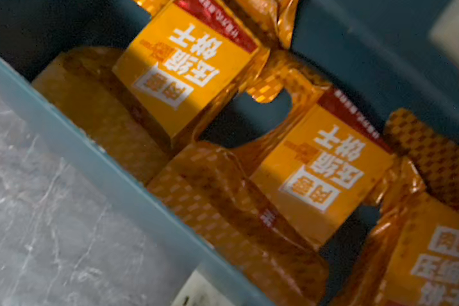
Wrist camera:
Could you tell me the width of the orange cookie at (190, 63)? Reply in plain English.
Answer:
roughly 1.9 inches
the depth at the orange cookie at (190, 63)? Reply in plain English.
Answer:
It's roughly 6.1 inches from the lens.
